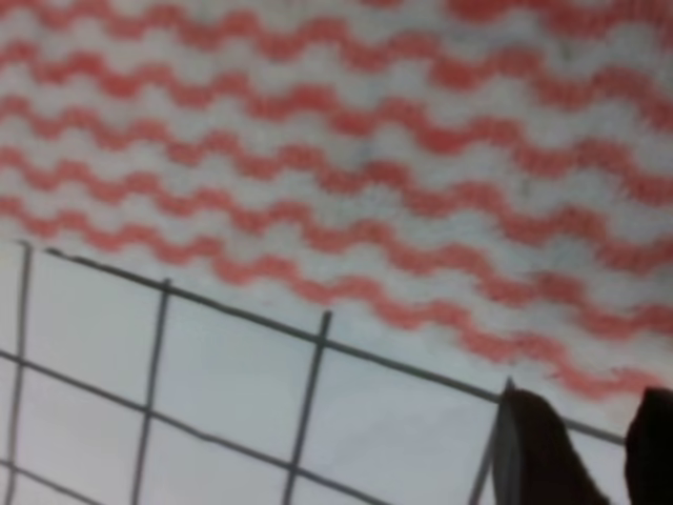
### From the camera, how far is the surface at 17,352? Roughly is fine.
It's 211 mm away.

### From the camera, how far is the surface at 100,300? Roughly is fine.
It's 195 mm away.

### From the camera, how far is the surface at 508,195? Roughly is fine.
It's 151 mm away.

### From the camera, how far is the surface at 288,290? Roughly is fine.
It's 174 mm away.

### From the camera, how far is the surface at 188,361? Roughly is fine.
It's 191 mm away.

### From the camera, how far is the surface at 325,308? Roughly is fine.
It's 173 mm away.

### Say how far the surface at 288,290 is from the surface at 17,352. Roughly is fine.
Approximately 100 mm.

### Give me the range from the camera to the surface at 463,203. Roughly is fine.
Roughly 155 mm from the viewpoint.

